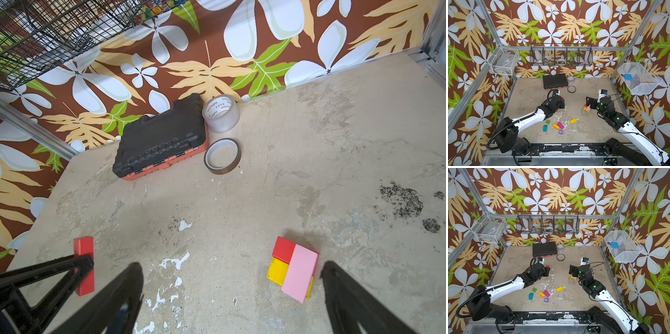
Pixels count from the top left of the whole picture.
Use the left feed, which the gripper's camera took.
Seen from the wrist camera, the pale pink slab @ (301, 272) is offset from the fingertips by ninety-five millimetres to the right.
